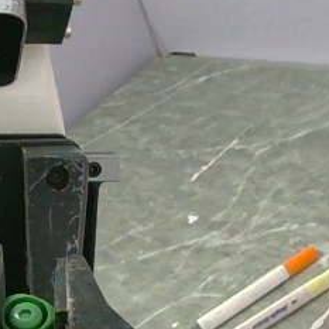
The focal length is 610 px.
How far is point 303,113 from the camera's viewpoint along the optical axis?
0.717 metres

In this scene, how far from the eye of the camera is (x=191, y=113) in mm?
806

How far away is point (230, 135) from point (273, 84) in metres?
0.105

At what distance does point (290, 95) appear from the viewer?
2.493 ft

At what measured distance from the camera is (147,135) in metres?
0.806

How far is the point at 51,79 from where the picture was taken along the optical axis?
21.6 cm

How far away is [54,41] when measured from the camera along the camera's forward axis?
8.34 inches

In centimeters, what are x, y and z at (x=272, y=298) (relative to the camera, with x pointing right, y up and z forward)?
(8.5, -11.0, 51.7)

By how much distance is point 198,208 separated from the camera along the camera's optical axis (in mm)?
644

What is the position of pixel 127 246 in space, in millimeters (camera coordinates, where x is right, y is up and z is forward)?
(-40, -85, 633)

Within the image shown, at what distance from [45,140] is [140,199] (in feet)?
1.592

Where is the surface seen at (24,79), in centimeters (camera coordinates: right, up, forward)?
(-4.9, 3.0, 21.1)

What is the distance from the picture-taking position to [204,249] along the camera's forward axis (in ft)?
1.946

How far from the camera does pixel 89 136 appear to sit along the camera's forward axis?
2.827 ft

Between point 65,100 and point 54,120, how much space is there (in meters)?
0.709
